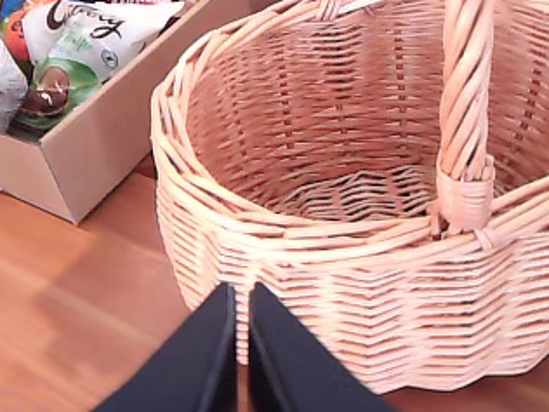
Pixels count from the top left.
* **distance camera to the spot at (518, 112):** 0.418 m
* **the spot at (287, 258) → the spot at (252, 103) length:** 0.139 m
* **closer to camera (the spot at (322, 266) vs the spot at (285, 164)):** the spot at (322, 266)
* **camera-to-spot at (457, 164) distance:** 0.266 m
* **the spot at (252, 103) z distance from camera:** 0.415 m
